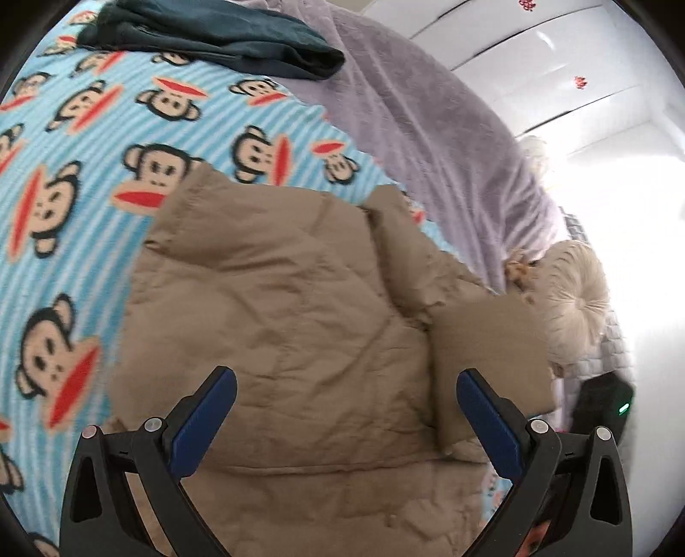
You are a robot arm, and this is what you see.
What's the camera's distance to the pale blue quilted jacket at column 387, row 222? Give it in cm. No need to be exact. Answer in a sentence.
There isn't a pale blue quilted jacket in this view.
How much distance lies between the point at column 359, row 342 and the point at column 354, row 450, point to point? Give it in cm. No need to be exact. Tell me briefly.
Roughly 9 centimeters in a straight line.
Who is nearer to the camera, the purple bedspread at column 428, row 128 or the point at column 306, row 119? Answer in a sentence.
It looks like the point at column 306, row 119 is nearer.
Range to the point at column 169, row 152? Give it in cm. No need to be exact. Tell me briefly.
Roughly 17 centimeters.
